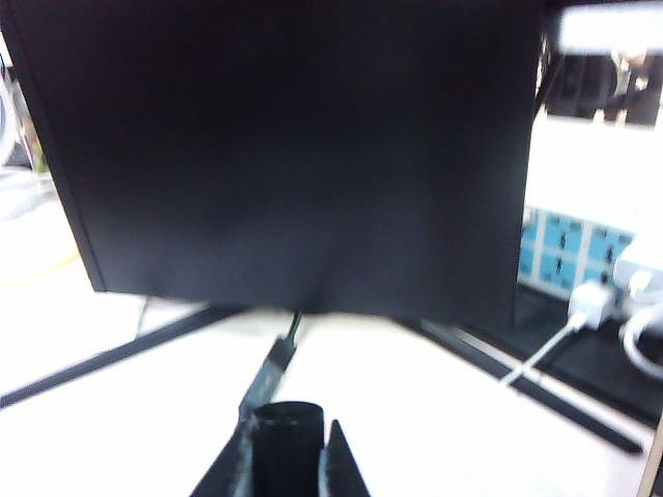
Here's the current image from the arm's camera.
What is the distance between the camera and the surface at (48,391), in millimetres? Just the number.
382
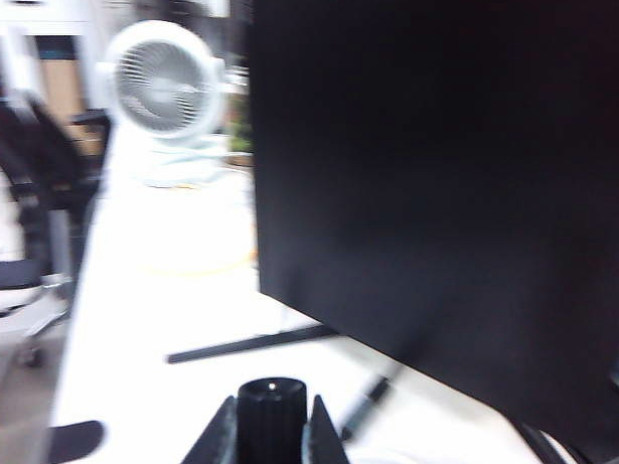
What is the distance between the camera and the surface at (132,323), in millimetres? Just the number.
567
